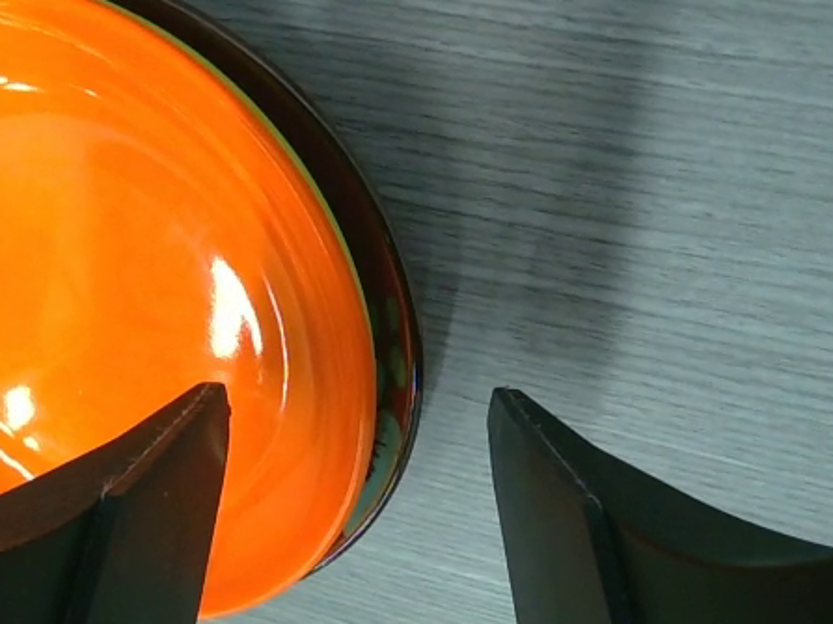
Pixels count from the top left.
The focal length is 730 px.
**does the orange plate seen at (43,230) fall within 20 cm of gripper tips**
yes

